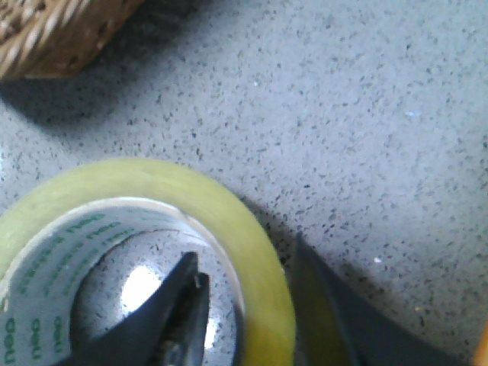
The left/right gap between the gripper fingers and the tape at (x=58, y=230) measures 65 mm left.
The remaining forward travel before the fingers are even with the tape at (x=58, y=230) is 15 mm.
